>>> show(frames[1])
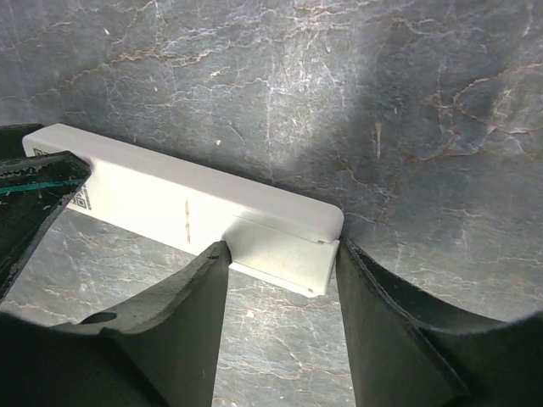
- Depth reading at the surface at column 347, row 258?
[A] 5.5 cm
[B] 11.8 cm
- [B] 11.8 cm
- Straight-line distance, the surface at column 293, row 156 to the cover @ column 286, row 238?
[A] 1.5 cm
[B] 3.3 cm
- [B] 3.3 cm
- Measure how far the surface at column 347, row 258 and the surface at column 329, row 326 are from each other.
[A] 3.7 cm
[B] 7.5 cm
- [B] 7.5 cm
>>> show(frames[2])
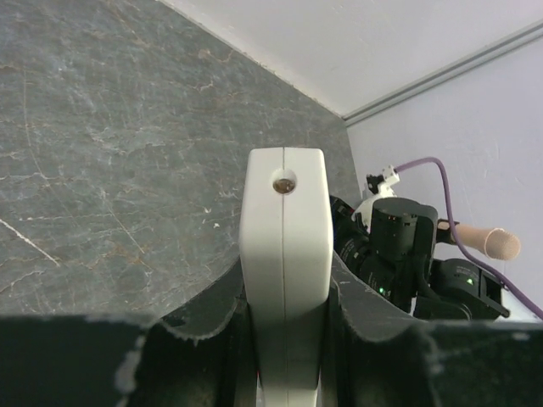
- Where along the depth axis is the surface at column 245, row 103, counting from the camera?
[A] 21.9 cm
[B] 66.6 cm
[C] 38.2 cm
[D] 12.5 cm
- [B] 66.6 cm
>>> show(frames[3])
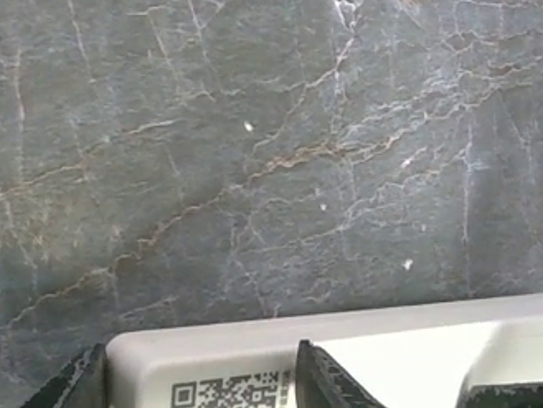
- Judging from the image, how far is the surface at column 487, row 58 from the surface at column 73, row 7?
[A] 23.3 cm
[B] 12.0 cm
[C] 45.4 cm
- [B] 12.0 cm
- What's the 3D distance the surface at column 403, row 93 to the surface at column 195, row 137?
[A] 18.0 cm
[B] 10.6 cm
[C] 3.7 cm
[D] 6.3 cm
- [D] 6.3 cm
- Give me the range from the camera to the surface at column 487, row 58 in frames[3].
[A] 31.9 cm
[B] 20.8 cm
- [B] 20.8 cm
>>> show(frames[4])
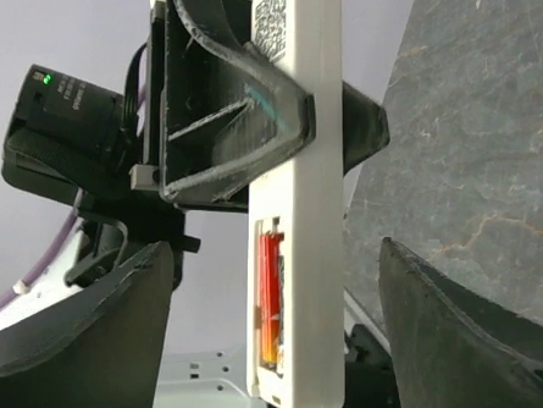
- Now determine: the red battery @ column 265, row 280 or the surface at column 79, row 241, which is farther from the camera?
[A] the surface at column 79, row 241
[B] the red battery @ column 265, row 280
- [A] the surface at column 79, row 241
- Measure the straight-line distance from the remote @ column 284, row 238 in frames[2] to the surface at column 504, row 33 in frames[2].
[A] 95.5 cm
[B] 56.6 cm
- [A] 95.5 cm
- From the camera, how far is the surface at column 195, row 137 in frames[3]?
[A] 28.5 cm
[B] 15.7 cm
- [B] 15.7 cm
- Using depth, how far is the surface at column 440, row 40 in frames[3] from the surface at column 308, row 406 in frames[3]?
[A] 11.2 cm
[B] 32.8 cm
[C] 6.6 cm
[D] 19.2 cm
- [A] 11.2 cm
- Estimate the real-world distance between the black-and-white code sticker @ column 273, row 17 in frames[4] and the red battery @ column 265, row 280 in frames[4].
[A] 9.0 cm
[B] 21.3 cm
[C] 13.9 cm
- [A] 9.0 cm
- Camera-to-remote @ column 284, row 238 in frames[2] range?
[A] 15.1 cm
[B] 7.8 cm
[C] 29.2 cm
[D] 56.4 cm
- [B] 7.8 cm
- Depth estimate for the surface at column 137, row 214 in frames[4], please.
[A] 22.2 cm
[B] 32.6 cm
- [B] 32.6 cm
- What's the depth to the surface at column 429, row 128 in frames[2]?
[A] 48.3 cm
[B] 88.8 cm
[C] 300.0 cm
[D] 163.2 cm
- [B] 88.8 cm
